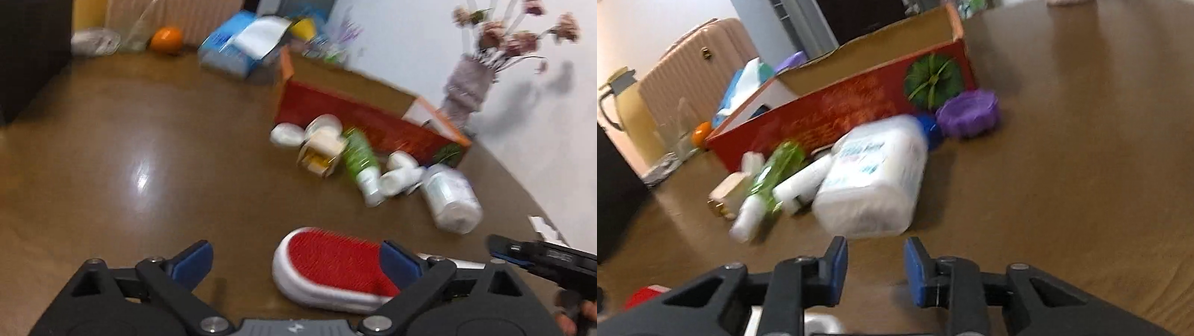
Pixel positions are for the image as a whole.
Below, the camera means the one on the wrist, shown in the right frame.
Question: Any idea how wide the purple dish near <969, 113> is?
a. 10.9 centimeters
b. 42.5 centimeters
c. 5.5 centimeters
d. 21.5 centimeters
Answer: c. 5.5 centimeters

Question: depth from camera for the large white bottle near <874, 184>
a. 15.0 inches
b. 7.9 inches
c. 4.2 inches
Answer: b. 7.9 inches

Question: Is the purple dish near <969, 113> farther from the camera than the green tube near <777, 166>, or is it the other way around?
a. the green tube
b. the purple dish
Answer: a. the green tube

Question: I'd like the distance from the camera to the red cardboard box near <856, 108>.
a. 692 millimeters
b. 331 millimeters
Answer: b. 331 millimeters

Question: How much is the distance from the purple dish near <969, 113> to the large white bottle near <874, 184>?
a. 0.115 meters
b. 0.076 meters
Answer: a. 0.115 meters

